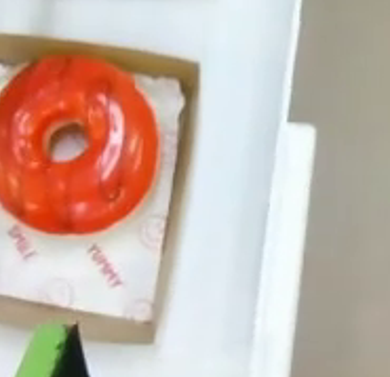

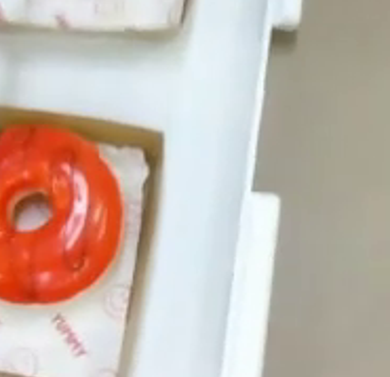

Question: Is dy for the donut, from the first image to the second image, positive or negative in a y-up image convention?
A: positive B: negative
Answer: B

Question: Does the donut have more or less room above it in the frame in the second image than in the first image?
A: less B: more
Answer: B

